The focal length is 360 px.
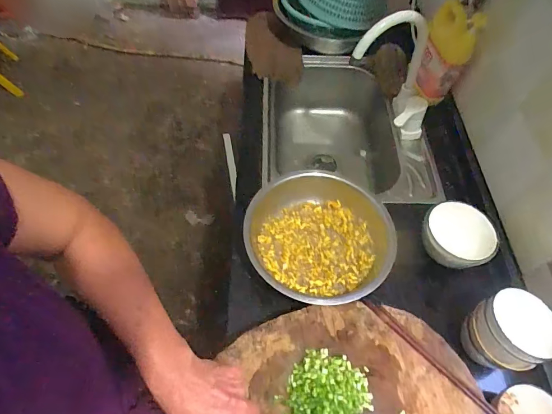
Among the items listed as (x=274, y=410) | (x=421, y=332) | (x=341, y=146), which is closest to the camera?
(x=274, y=410)

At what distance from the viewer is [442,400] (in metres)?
0.52

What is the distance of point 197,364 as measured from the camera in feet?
1.29

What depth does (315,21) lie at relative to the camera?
883 mm

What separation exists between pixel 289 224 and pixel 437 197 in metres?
0.34

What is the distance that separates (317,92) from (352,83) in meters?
0.12

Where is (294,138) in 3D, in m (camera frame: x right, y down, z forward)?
(0.066, -0.247, 1.284)

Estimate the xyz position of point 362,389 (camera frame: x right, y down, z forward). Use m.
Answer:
(0.125, 0.265, 0.519)

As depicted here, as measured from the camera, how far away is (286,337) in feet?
1.84

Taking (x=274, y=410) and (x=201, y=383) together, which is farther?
(x=274, y=410)

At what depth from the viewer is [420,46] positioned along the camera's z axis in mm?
841

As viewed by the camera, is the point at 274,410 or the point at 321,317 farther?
the point at 321,317

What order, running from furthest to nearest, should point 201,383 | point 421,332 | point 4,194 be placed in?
point 421,332, point 201,383, point 4,194

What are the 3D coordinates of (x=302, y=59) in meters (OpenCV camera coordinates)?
(0.075, -0.425, 1.028)

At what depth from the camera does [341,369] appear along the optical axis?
52.4cm

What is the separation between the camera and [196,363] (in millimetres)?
395

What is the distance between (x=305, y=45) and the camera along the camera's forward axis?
1.00 metres

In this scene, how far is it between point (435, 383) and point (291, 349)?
219 millimetres

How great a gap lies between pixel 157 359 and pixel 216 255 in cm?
35.5

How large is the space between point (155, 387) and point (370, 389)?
320mm

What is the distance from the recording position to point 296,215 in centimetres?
74.7

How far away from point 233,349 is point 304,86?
861mm
